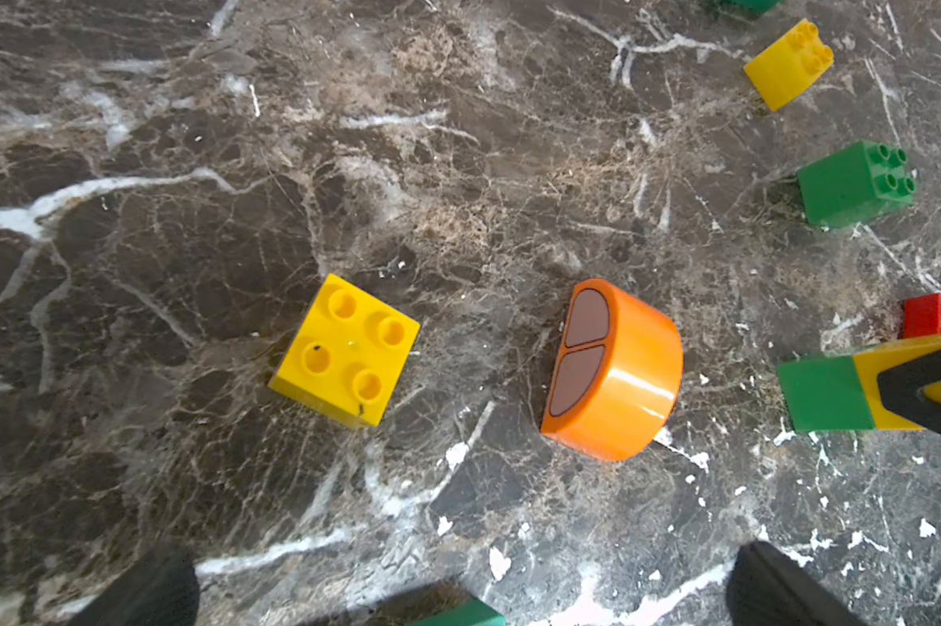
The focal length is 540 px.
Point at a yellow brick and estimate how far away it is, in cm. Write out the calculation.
Location: (340, 370)
Opposite edges: (299, 329), (397, 381)
Apparent span = sqrt((397 - 299)^2 + (381 - 329)^2) = 111 px
Real span ≈ 3.1 cm
Distance = focal length * real span / apparent span = 540 * 3.1 / 111 = 15.1 cm
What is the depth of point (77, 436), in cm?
15.7
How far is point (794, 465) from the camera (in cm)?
26.4
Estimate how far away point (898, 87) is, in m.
0.394
